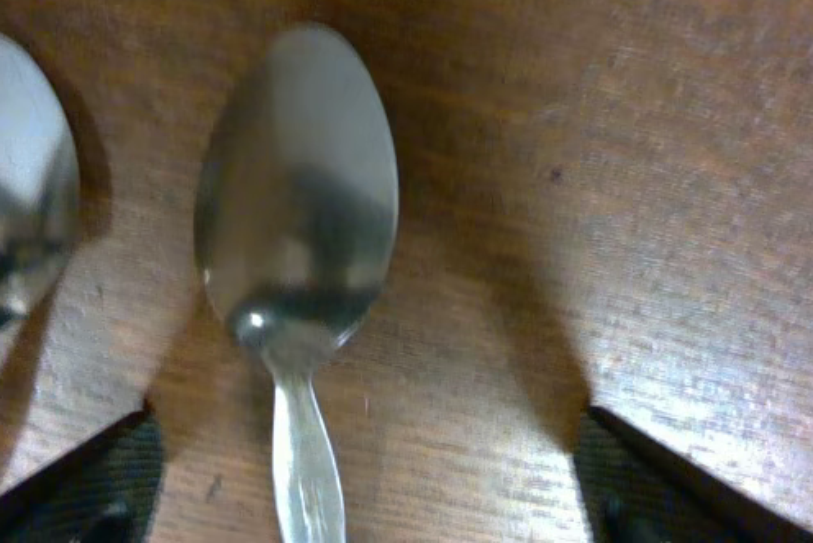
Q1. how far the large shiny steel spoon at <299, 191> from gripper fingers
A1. 49 millimetres

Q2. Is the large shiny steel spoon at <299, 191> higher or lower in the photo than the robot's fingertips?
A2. higher

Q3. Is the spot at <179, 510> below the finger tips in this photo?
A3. yes

